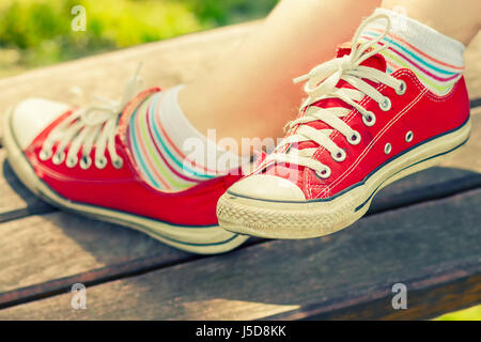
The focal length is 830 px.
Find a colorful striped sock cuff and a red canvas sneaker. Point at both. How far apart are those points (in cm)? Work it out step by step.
Colorful striped sock cuff: at (419, 50), depth ≈ 69.6 cm
Red canvas sneaker: at (345, 146), depth ≈ 68.8 cm
Difference in the image plane ≈ 10.2 cm
Depth difference = 69.6 − 68.8 = 0.8 cm
Total distance = √(difference in the image plane² + depth difference²) = √(10.2² + 0.8²) = 10.2 cm
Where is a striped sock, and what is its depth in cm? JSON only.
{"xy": [173, 145], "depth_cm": 75.4}
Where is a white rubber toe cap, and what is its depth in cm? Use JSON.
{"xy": [267, 188], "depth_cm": 66.0}
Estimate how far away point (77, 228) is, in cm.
78.5
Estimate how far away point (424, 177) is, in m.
0.808
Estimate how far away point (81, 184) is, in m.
0.786
